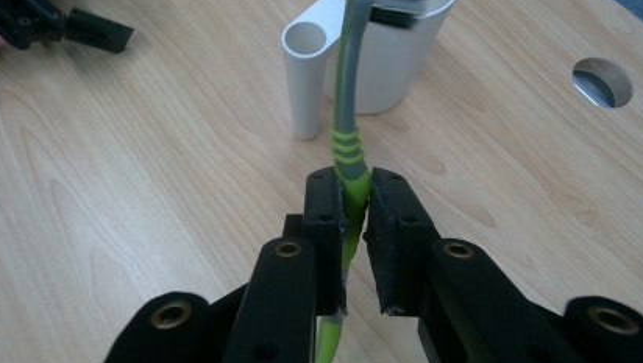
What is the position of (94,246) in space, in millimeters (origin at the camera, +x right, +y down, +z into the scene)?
(-147, 42, 216)

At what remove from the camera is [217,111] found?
0.834 feet

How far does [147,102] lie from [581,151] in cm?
33.2

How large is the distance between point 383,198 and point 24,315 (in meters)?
0.238

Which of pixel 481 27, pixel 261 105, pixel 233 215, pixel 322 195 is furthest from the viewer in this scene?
pixel 481 27

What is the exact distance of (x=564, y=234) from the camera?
237 mm

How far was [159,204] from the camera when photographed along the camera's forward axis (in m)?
0.228

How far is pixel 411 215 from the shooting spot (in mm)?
76

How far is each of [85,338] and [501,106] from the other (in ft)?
1.082

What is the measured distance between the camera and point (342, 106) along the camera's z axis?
0.082 m

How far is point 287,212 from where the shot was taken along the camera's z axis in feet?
0.758

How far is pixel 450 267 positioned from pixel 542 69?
0.293 m

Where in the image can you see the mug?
[364,58]

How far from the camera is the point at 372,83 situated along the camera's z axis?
217mm

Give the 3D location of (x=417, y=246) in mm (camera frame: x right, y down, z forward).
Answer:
(21, 14, 75)

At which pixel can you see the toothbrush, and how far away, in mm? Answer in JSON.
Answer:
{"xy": [348, 142], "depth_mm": 84}

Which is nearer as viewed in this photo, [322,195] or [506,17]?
[322,195]

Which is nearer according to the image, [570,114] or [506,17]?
[570,114]

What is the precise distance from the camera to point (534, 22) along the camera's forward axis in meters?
0.300
